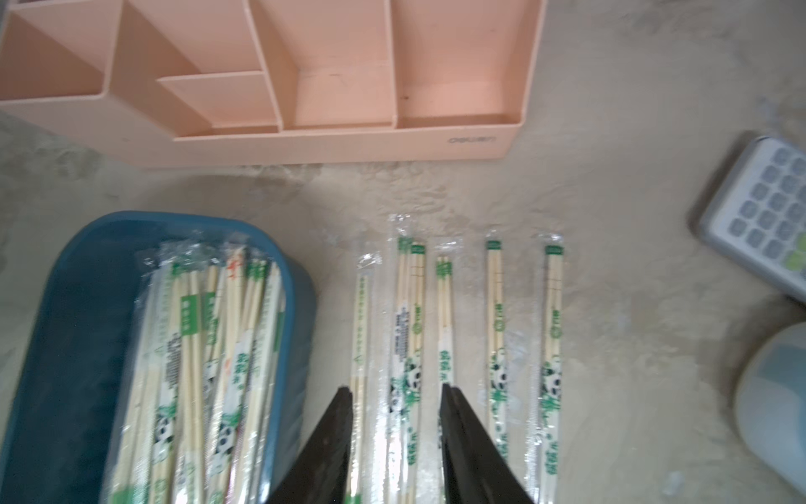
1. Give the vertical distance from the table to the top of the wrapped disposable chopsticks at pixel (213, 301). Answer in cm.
1.7
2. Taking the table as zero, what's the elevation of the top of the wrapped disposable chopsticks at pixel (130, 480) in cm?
2.2
